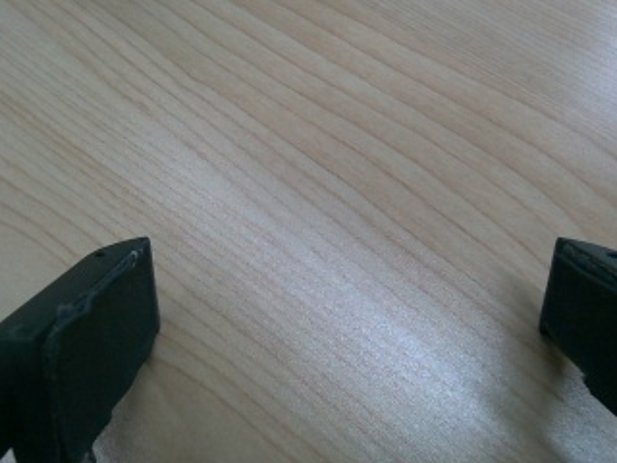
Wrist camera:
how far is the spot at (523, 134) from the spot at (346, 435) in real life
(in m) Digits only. 0.098
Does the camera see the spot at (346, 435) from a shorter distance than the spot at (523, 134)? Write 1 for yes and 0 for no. 1
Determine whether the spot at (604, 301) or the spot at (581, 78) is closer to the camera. spot at (604, 301)
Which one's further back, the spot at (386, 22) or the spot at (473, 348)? spot at (386, 22)
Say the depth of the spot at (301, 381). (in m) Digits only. 0.093
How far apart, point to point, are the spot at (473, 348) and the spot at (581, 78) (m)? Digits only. 0.100
